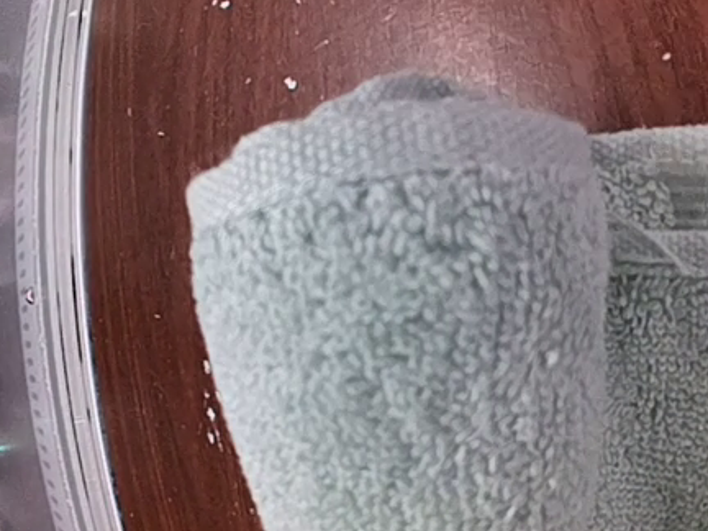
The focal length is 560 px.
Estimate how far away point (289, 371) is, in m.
0.054
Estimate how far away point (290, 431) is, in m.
0.056
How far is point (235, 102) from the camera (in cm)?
14.7
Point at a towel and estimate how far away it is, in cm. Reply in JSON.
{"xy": [399, 253], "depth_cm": 5.1}
